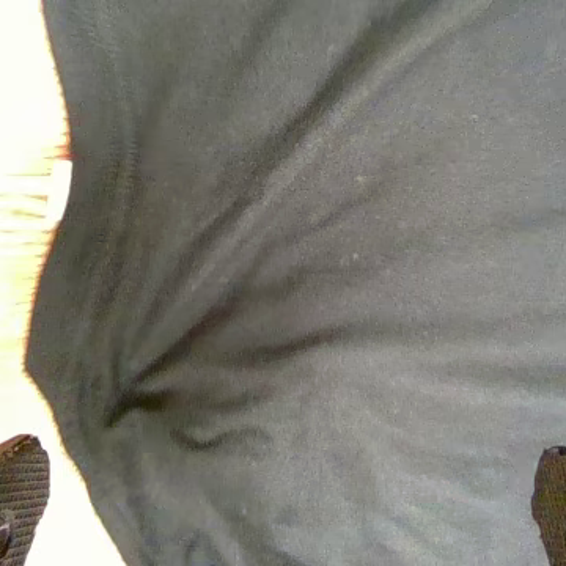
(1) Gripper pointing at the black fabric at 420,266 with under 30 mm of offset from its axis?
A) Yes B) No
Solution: B)
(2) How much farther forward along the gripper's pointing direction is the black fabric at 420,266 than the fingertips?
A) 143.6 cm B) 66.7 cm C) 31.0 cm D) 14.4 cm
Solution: D)
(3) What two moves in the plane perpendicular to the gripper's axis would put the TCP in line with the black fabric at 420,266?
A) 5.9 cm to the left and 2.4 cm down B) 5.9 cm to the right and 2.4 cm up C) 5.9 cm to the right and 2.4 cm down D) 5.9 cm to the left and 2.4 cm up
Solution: C)
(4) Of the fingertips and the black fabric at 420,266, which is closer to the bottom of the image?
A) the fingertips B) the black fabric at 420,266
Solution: A)
